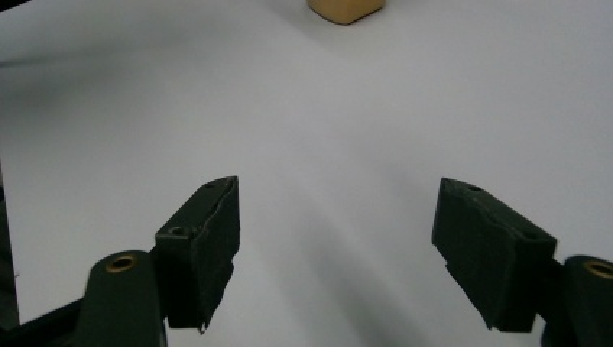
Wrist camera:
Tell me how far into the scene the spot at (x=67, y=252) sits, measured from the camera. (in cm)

approx. 19.6 cm

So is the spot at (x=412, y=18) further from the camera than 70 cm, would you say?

no

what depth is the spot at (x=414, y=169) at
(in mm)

approx. 191 mm

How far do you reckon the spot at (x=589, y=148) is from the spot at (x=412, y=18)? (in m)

approx. 0.170 m

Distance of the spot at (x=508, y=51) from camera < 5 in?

no

